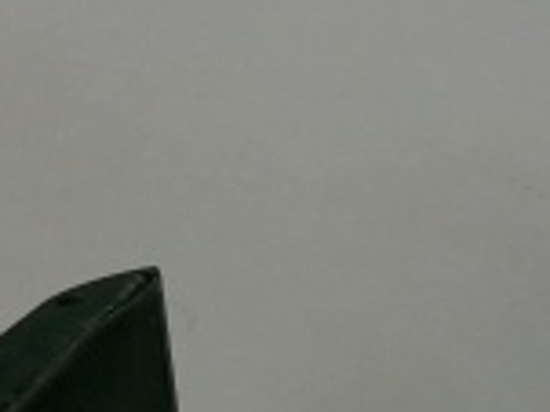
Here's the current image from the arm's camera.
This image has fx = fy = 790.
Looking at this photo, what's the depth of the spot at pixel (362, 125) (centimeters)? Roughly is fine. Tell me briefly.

The depth is 23 centimetres.

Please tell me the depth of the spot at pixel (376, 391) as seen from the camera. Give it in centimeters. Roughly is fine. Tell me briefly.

Approximately 16 centimetres.

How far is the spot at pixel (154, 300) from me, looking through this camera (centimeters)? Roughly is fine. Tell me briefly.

Estimated at 9 centimetres.

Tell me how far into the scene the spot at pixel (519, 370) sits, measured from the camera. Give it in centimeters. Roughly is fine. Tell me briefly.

The spot at pixel (519, 370) sits about 16 centimetres away.

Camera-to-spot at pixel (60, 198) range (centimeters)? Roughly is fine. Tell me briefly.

Maybe 23 centimetres.

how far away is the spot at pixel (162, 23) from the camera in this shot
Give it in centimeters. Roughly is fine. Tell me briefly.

Roughly 29 centimetres from the viewpoint.

